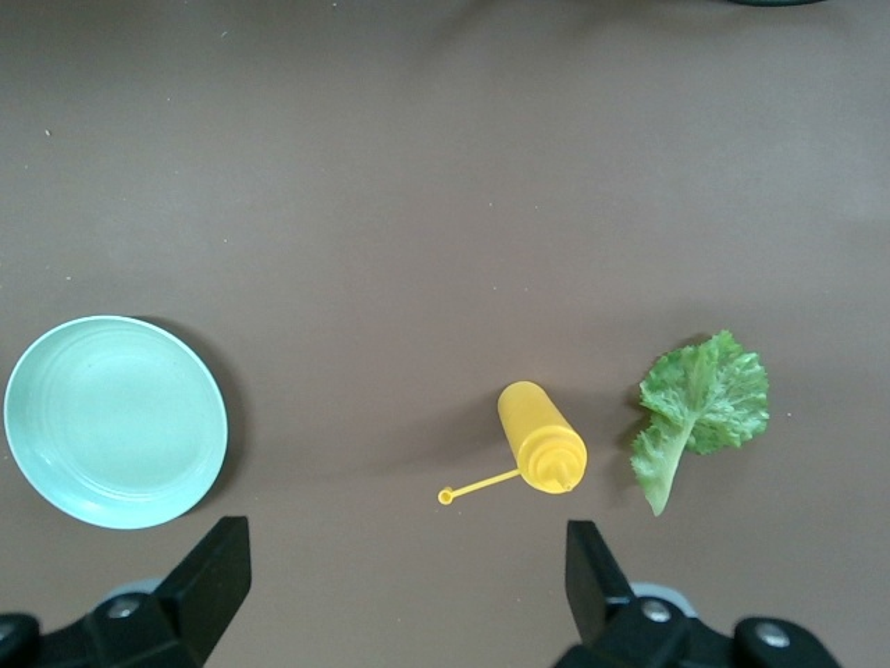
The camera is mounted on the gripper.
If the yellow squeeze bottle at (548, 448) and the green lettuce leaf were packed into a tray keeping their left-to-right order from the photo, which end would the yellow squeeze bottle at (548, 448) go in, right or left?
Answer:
left
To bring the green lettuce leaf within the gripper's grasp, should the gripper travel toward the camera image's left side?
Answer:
no
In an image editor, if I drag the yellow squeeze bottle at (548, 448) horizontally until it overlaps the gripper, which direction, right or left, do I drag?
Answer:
left
